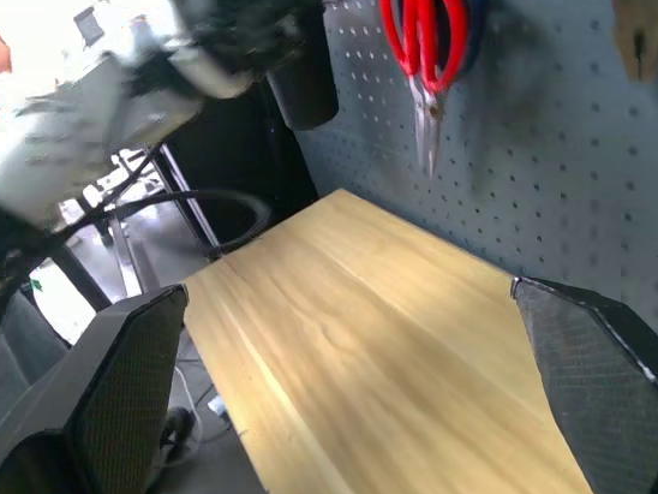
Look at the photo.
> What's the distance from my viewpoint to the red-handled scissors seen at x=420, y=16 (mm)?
319mm.
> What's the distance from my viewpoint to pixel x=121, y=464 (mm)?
69mm.
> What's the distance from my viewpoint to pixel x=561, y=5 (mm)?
279mm.
